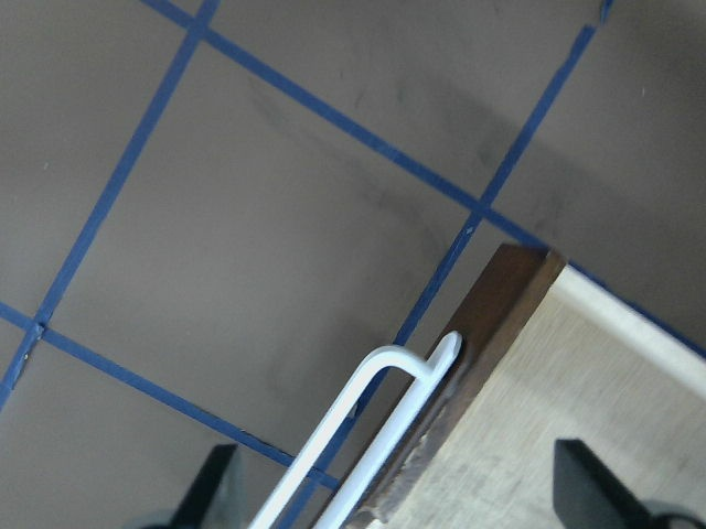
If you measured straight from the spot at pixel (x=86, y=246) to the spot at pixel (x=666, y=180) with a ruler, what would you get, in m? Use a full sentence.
The Euclidean distance from the spot at pixel (x=86, y=246) to the spot at pixel (x=666, y=180) measures 0.447 m.
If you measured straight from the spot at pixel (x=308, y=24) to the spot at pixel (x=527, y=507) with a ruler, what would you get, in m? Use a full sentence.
The Euclidean distance from the spot at pixel (x=308, y=24) to the spot at pixel (x=527, y=507) measures 0.345 m.
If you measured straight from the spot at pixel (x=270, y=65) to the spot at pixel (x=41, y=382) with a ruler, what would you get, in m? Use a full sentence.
The Euclidean distance from the spot at pixel (x=270, y=65) to the spot at pixel (x=41, y=382) measures 0.291 m.
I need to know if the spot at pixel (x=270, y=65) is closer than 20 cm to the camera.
No
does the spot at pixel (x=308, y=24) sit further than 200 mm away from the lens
Yes
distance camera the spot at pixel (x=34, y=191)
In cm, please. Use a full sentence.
From the viewpoint of this photo, the spot at pixel (x=34, y=191) is 36.1 cm away.
